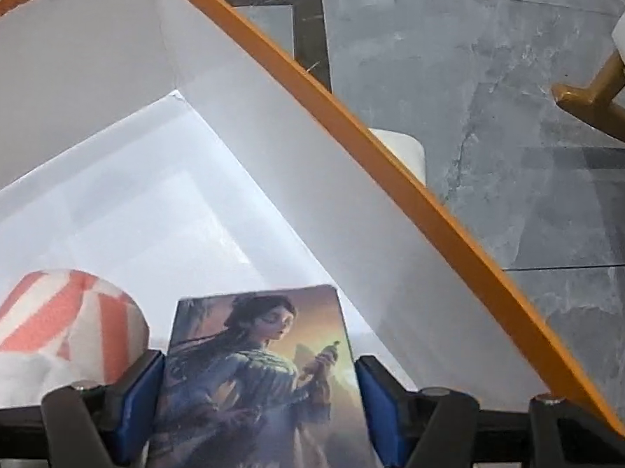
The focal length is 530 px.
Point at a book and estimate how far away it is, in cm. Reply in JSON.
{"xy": [261, 408], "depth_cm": 11.5}
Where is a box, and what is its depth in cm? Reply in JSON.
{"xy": [105, 121], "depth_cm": 30.7}
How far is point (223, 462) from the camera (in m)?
0.109
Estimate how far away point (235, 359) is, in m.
0.123
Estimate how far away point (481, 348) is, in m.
0.152
